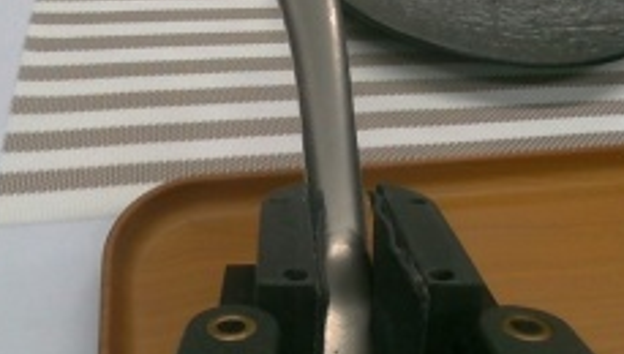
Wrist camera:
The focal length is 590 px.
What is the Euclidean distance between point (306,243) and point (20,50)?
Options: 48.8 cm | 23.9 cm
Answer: 23.9 cm
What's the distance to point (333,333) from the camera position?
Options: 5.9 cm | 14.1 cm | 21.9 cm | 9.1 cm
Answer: 9.1 cm
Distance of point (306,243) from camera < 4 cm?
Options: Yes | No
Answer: No
